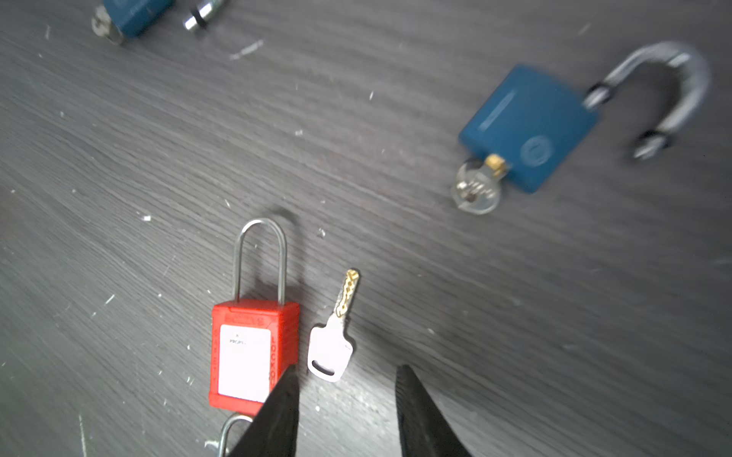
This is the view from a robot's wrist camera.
### For someone facing the camera, would it be right to tell them the shackle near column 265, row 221 is on their right compared to the blue padlock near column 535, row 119? Return JSON.
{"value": "yes"}

### To keep clear of the blue padlock, which way should the gripper head, left or right, from the camera's view? Return JSON.
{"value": "left"}

